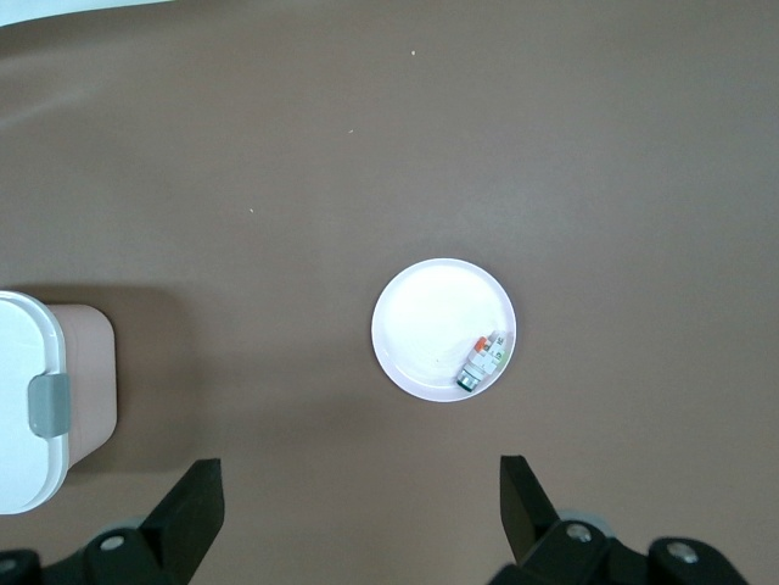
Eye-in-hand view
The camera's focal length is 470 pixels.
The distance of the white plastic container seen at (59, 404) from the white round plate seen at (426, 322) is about 0.42 m.
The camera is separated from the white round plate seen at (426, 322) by 0.62 m.
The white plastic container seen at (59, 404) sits 0.49 m from the camera.
